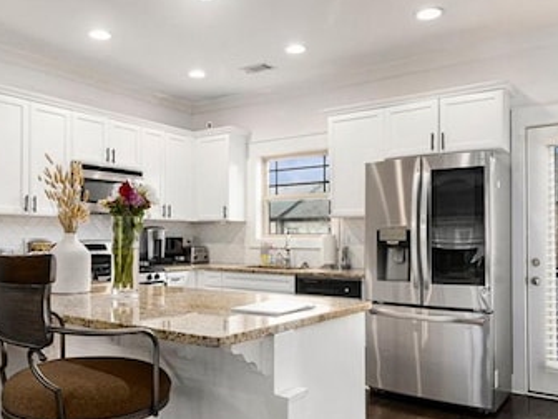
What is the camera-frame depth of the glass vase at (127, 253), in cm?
251.4
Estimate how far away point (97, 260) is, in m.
4.816
